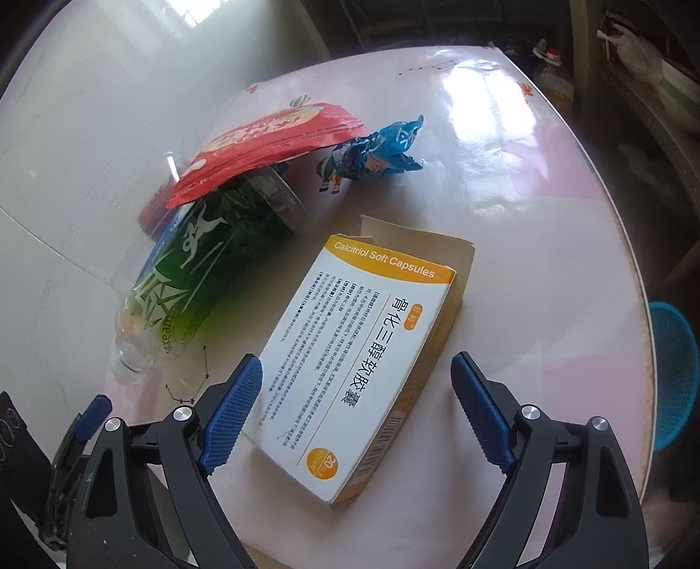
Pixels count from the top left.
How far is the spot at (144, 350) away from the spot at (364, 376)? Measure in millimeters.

Approximately 166 millimetres.

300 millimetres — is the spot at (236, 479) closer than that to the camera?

Yes.

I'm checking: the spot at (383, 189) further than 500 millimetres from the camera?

No.

